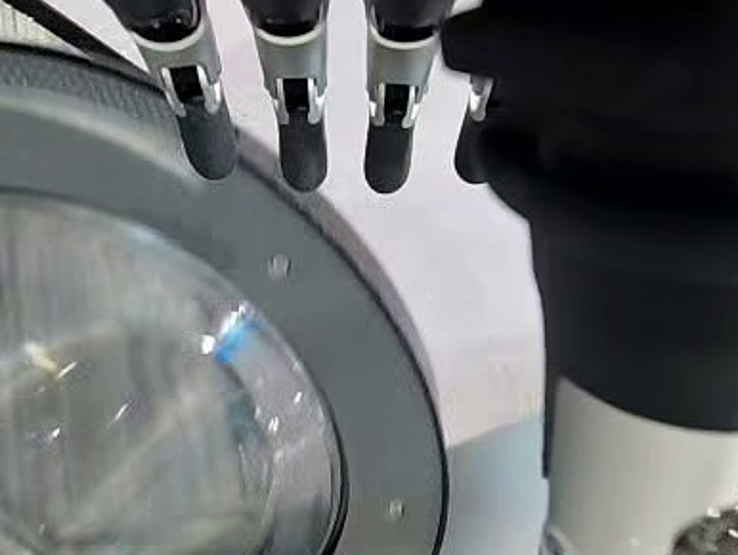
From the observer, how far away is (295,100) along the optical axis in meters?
0.18

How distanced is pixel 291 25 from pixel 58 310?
0.16 m

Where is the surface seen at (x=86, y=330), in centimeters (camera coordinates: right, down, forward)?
(-11.7, 2.2, 24.9)

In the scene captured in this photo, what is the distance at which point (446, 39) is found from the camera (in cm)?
7.1

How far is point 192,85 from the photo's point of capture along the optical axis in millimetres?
157

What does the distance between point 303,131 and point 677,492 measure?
142 millimetres

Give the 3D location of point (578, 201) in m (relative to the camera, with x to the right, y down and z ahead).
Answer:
(0.022, -0.008, 0.064)

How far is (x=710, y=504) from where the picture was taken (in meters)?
0.08

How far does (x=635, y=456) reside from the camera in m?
0.08

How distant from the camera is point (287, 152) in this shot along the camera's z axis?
0.19 meters

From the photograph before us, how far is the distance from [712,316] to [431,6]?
2.71 inches

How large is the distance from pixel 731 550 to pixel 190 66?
0.15m

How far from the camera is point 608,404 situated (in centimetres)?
7.7

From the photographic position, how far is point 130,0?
105mm

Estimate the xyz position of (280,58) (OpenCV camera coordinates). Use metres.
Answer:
(-0.025, -0.060, 0.166)

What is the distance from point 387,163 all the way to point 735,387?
5.72 inches

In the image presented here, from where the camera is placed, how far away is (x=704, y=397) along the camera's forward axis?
2.76 inches
